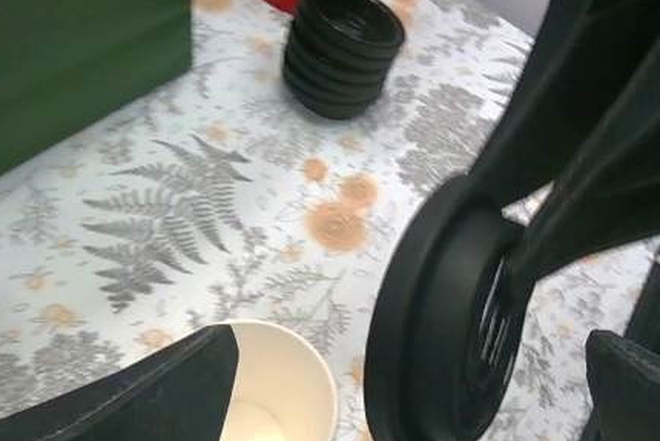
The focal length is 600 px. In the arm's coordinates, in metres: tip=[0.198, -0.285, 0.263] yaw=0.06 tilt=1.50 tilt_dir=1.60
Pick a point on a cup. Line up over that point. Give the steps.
Cup: pixel (281, 418)
Going straight down, the gripper lands at: (404, 349)
Error right in the image ≈ -0.008 m
Error up in the image ≈ 0.068 m (measured parallel to the ground, though from here the point appears below the landing spot)
Image right, in the arm's axes = (cos(yaw), sin(yaw)) = (cos(0.06), sin(0.06)) = (0.998, 0.060)
Image up, in the arm's axes = (-sin(yaw), cos(yaw)) = (-0.060, 0.998)
Move = error right × image right + error up × image up = -0.008 × (0.998, 0.060) + 0.068 × (-0.060, 0.998) = (-0.012, 0.067) m
Target = tip + move = (0.198, -0.285) + (-0.012, 0.067) = (0.186, -0.218) m
Distance to move = √((-0.012)² + 0.067²) = 0.068 m
Already lined up (within 0.02 m)? 0.068 ≥ 0.02, so no
